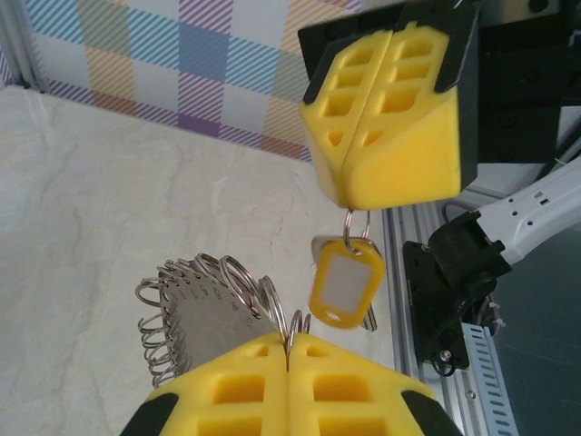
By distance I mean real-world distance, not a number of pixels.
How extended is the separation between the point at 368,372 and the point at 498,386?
0.50 meters

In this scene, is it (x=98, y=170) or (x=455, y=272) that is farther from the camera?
(x=98, y=170)

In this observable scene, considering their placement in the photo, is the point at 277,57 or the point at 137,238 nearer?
the point at 137,238

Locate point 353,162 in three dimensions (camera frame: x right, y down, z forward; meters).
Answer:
(0.018, -0.015, 0.097)

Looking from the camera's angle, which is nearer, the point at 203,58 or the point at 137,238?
the point at 137,238

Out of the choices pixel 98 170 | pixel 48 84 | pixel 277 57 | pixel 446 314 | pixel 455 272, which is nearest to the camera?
pixel 455 272

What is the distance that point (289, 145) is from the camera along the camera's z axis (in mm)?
746

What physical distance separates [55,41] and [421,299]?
2.531ft

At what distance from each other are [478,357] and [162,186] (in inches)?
20.45

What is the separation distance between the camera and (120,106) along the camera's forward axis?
73.0cm

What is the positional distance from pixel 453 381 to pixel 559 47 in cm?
43.4

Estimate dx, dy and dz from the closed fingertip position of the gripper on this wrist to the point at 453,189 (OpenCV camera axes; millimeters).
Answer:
(50, -44, 14)

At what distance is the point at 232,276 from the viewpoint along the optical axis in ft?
0.39

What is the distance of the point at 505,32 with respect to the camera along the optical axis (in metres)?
0.13

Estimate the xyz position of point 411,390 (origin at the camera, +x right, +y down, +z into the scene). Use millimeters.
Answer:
(23, 31, 64)

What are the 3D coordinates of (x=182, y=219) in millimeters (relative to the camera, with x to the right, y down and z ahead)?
(-152, 0, 523)

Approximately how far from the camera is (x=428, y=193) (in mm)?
105

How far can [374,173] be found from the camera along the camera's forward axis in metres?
0.10

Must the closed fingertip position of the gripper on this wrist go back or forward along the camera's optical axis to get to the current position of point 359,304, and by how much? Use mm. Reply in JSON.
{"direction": "forward", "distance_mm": 24}

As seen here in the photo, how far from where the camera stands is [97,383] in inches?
14.10

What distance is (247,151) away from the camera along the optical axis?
665 millimetres

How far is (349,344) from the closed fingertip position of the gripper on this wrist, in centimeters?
38.4

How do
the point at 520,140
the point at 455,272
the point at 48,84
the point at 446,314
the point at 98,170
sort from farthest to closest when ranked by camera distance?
1. the point at 48,84
2. the point at 98,170
3. the point at 446,314
4. the point at 455,272
5. the point at 520,140

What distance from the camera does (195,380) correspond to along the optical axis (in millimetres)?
68

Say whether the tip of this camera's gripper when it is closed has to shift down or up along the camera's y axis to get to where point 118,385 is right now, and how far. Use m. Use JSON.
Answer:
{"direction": "down", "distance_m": 0.135}

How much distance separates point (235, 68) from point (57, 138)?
323 mm

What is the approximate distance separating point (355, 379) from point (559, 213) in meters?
0.41
